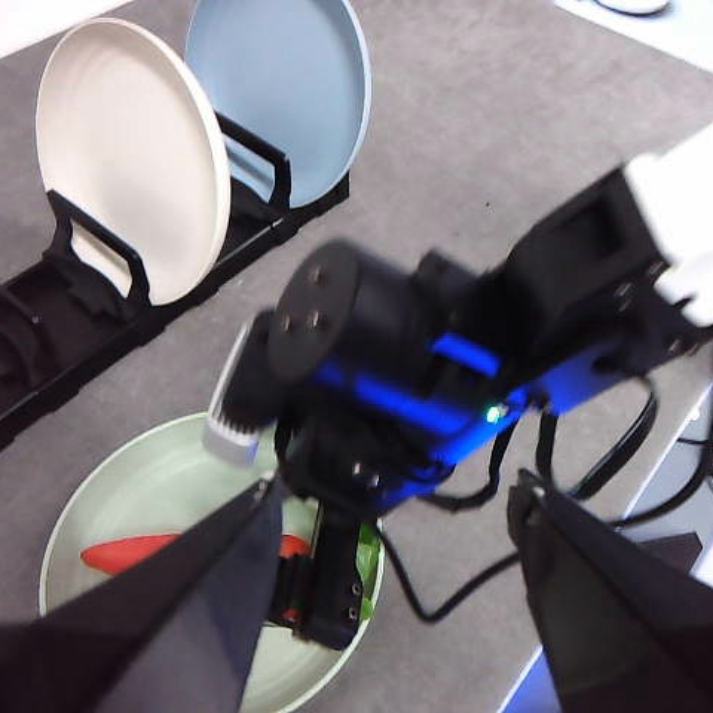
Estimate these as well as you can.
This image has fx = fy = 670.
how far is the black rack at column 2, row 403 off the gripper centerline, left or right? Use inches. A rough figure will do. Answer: left 11 inches
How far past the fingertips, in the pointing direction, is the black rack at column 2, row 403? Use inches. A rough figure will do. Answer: 13 inches
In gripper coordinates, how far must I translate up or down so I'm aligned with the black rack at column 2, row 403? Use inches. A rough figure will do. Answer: down 5 inches
